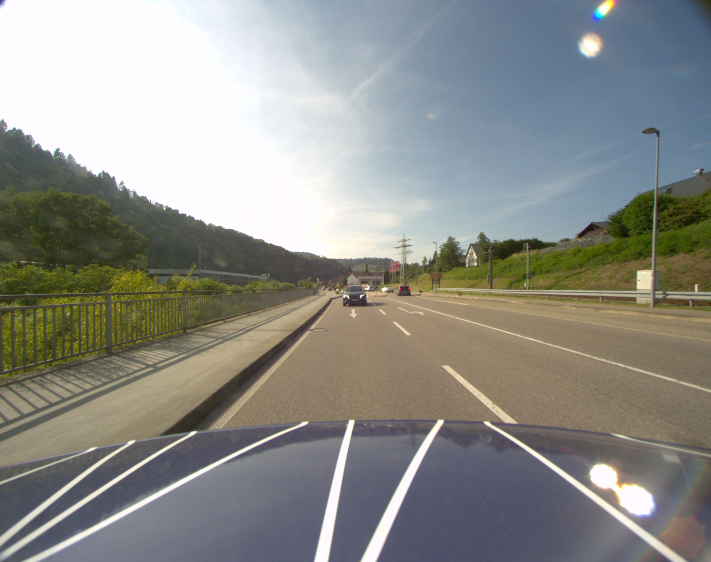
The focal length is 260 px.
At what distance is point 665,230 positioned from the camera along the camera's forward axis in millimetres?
27475

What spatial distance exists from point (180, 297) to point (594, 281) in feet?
120

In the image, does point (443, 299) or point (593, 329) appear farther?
point (443, 299)

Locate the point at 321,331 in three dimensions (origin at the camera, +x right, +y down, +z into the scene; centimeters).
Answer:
(-129, 192, 999)

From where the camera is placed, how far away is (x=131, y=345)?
5698 millimetres

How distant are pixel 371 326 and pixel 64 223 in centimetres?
8690

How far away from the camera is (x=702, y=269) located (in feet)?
63.4

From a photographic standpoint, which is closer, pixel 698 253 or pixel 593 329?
pixel 593 329

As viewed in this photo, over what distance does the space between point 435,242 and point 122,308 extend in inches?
1631

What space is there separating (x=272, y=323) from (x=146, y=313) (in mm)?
4940

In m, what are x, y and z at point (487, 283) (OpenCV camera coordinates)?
(27.21, 0.48, 54.78)

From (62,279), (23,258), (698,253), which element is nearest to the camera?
(698,253)

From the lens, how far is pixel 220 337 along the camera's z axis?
7582mm

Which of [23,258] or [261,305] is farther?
[23,258]

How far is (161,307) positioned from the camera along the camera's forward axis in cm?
663

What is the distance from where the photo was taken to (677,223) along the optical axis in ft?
86.7

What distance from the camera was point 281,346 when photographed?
267 inches

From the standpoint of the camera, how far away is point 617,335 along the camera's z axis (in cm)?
789

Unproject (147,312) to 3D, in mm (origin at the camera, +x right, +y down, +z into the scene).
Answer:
(-5368, 814, 6680)

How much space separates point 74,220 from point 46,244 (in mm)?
7730

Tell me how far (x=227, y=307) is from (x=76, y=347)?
208 inches

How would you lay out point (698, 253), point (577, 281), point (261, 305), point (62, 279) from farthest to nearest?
1. point (62, 279)
2. point (577, 281)
3. point (698, 253)
4. point (261, 305)

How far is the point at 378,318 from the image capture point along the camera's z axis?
13184mm
